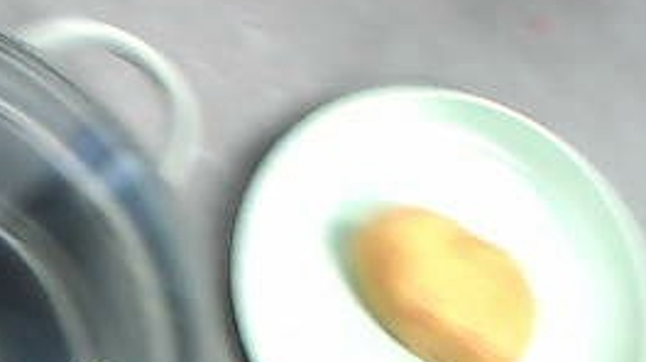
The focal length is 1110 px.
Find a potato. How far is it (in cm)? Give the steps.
Pixel: (449, 292)
Opposite edges: (352, 239), (527, 342)
Span in pixels = sqrt((527 - 352)**2 + (342 - 239)**2) = 203 px
Physical span ~ 8.8 cm
Distance from the camera = focal length * physical span / span in pixels = 1110 * 8.8 / 203 = 48.1 cm
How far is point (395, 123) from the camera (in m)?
0.55
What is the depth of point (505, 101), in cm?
57.5
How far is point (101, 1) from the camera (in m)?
0.53
